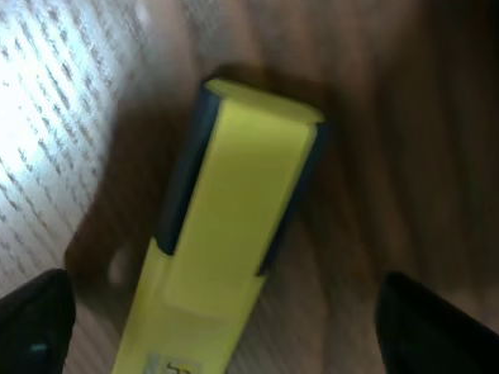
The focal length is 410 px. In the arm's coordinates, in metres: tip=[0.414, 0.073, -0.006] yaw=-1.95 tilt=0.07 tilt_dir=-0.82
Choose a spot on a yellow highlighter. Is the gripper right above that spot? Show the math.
Yellow highlighter: pixel (257, 135)
Going straight down, the gripper lands at: (218, 291)
Offset right in the image: about 0.006 m
Offset up in the image: about 0.043 m
Image right, in the arm's axes = (cos(yaw), sin(yaw)) = (cos(-1.95), sin(-1.95)) = (-0.370, -0.929)
Image up, in the arm's axes = (-sin(yaw), cos(yaw)) = (0.929, -0.370)
Move = offset right * image right + offset up * image up = 0.006 * (-0.370, -0.929) + 0.043 * (0.929, -0.370) = (0.038, -0.021) m
Target = tip + move = (0.414, 0.073) + (0.038, -0.021) = (0.452, 0.052) m
Length of the move = sqrt(0.038^2 + (-0.021)^2) = 0.043 m
Lined up (within 0.02 m)? 0.043 >= 0.02, so no
